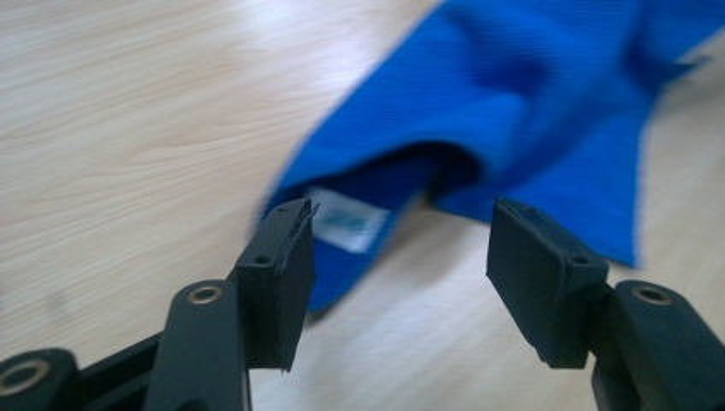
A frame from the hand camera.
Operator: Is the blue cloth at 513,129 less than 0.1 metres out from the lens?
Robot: No.
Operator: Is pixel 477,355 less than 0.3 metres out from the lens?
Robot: Yes.
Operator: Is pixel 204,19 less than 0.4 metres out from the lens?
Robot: Yes.
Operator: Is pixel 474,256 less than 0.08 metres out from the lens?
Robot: No.
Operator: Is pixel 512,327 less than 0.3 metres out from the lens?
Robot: Yes.
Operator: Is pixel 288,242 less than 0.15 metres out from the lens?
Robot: Yes.
